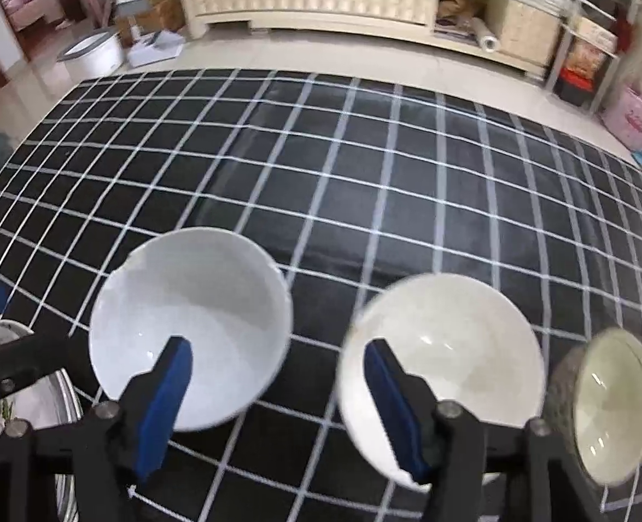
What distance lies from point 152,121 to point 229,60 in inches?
41.86

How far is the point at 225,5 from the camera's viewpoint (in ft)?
3.687

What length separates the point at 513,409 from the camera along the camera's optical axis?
14.1 cm

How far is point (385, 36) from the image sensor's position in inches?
46.04

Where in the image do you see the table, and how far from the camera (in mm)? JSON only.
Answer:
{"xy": [359, 169], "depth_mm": 273}

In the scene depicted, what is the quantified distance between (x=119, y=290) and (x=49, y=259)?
0.461ft

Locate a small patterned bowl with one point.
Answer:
[616,405]

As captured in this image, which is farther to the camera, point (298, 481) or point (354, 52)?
point (354, 52)

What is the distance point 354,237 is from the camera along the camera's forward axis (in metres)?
0.240

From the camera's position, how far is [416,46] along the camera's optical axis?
1.204 m

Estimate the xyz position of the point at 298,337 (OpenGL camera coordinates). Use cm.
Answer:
(-1.4, -4.8, -20.4)

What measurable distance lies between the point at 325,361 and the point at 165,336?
0.322 ft

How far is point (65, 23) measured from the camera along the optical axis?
187.9 cm

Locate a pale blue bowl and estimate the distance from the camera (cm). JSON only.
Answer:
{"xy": [194, 317], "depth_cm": 18.9}

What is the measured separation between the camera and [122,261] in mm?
228

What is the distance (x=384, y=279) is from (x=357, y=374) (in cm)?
9.1

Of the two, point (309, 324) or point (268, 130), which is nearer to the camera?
point (309, 324)

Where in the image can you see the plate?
(19, 399)

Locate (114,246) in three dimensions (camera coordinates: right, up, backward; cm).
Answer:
(-16.7, 1.1, -23.4)

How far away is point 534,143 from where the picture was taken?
11.97 inches

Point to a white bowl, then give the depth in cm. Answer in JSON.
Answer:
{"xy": [451, 355], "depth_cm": 18.1}

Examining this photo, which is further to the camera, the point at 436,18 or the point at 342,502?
the point at 436,18
